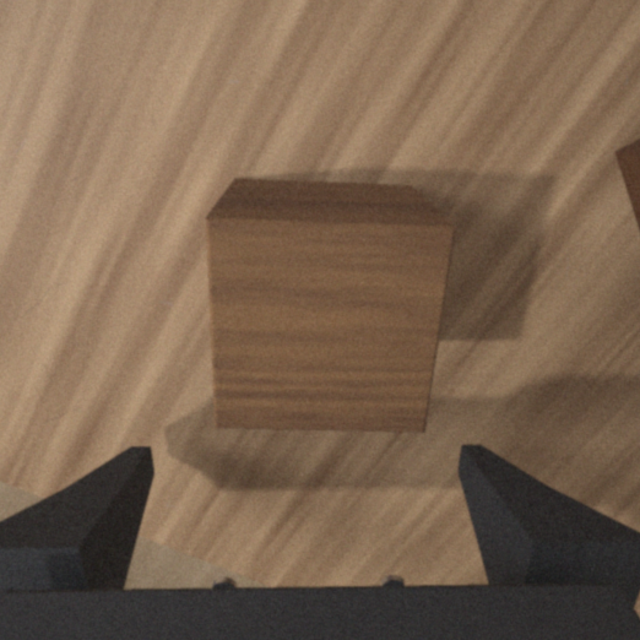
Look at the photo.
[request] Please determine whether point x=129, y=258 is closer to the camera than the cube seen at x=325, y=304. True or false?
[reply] false
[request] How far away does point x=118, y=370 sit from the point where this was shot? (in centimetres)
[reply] 16.0
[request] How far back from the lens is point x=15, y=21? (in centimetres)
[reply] 12.2
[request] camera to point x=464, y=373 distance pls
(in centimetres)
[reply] 16.3
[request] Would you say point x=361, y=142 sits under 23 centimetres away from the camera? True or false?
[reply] true
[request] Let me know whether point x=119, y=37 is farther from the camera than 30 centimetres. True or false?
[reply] false
